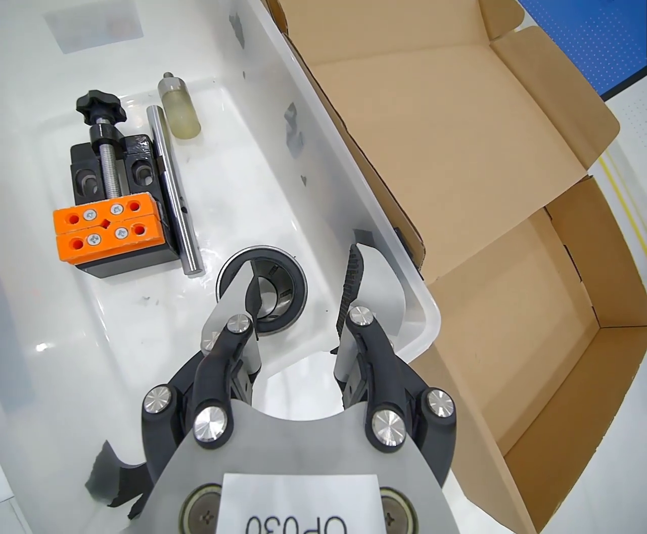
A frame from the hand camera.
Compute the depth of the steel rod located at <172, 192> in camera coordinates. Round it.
Around 19 cm.

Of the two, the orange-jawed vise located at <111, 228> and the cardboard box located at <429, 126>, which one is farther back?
Farther: the cardboard box

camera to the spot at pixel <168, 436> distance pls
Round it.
Approximately 6 cm.

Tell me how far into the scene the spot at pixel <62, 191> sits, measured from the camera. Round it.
Around 18 cm.

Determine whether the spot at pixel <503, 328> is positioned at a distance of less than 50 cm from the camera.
Yep.

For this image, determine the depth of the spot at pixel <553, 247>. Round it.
Depth: 30 cm.

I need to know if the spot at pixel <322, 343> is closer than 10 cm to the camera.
Nope.

